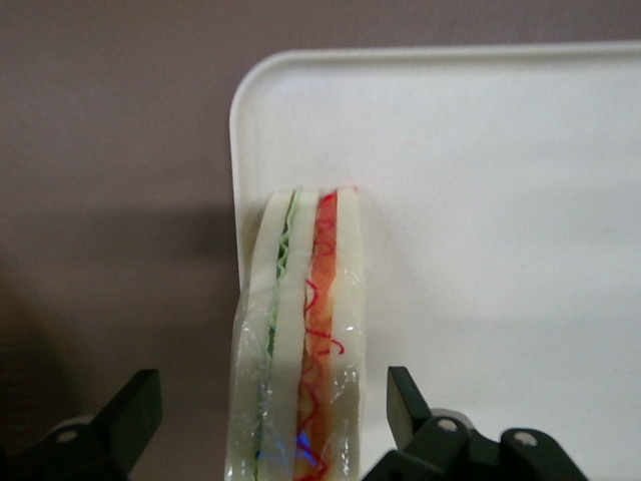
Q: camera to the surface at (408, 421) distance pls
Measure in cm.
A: Approx. 11.8 centimeters
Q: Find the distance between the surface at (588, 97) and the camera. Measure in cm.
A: Approx. 19.2 centimeters
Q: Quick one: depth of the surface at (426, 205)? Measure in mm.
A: Approx. 207 millimeters
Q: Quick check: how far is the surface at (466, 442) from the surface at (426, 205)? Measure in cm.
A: Approx. 13.0 centimeters
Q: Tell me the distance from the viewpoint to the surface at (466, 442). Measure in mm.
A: Approx. 100 millimeters
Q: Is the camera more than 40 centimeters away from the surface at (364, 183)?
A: Nope
